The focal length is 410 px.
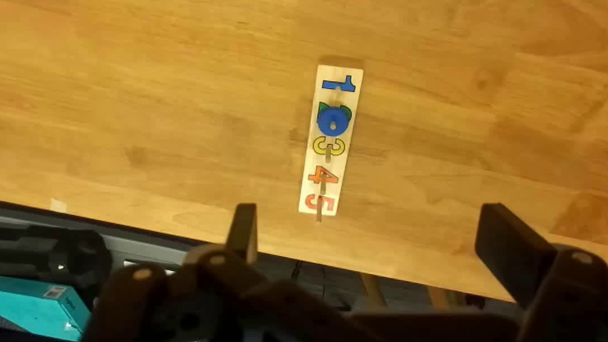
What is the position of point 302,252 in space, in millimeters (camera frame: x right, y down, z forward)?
(-3, 127, 645)

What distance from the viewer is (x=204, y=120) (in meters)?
0.536

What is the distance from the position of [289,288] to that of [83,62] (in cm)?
51.7

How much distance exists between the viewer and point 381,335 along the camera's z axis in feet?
0.280

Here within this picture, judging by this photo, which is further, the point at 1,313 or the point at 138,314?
the point at 1,313

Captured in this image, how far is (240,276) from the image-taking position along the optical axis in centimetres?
10.6

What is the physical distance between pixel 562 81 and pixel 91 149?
1.986 feet

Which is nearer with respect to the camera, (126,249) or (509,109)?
(509,109)

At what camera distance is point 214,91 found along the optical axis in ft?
1.687

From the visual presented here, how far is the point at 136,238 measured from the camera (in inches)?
41.94

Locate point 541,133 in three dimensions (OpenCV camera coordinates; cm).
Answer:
(29.5, -4.7, 51.9)

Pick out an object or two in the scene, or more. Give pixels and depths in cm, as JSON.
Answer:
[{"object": "teal box", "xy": [19, 303], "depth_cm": 99.5}, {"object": "wooden holder", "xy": [336, 163], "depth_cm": 55.3}, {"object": "table", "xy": [159, 109], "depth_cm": 53.1}]

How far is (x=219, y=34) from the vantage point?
47.7 centimetres

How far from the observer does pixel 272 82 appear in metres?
0.504

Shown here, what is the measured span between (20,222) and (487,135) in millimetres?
1081

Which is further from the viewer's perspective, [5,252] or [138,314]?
[5,252]

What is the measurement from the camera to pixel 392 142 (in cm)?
53.9

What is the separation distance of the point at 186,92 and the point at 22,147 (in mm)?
263
